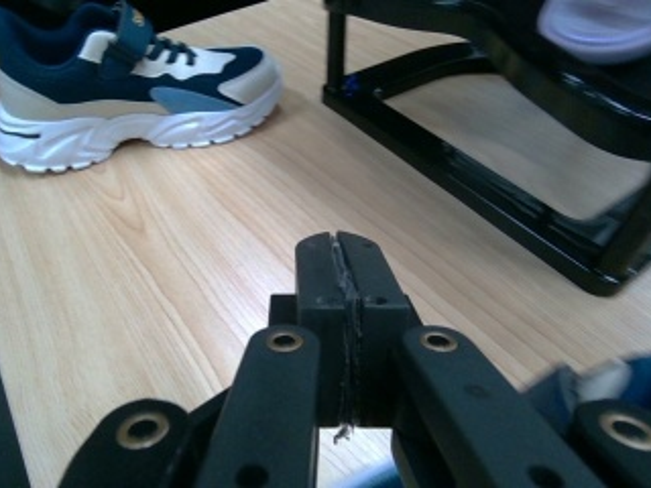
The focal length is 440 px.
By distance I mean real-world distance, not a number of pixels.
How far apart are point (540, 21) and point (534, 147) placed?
145mm

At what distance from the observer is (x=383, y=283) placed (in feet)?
0.28

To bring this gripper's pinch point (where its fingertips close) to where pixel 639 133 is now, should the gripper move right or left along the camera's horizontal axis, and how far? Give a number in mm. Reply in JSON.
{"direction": "right", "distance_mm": 125}

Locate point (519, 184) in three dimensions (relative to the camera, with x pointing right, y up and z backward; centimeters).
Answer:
(13.4, 4.1, -31.4)

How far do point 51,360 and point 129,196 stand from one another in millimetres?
128

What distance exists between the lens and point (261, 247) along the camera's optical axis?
0.895ft

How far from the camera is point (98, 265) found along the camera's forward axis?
0.26 metres

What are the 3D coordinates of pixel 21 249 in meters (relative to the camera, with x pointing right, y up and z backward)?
(-0.197, -0.003, -0.272)

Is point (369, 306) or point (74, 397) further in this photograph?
point (74, 397)

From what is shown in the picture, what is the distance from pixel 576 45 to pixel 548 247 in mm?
108

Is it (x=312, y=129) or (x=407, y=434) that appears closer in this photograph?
(x=407, y=434)

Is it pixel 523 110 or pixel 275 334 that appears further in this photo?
pixel 523 110

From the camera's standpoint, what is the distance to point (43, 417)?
0.20 meters

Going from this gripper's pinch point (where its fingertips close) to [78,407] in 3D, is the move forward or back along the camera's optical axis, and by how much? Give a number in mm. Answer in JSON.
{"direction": "forward", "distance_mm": 90}

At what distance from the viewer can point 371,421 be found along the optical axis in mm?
81

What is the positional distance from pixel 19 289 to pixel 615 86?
32.2 cm

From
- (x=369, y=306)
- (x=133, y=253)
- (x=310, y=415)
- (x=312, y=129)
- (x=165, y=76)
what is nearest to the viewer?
(x=310, y=415)

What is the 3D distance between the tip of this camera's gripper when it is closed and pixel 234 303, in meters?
0.14

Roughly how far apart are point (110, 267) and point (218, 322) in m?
0.08

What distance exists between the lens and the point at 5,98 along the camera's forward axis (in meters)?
0.29

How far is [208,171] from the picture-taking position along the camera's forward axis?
1.063 ft

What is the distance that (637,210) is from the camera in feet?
0.71

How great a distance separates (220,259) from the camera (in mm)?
266

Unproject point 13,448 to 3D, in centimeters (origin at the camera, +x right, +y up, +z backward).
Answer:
(-17.6, -11.6, -23.7)

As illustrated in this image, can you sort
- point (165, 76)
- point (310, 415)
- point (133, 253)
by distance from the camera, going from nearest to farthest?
point (310, 415), point (133, 253), point (165, 76)

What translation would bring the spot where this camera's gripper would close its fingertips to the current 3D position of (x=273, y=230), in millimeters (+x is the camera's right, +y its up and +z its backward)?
(-35, 15, -170)

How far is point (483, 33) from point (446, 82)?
0.18 metres
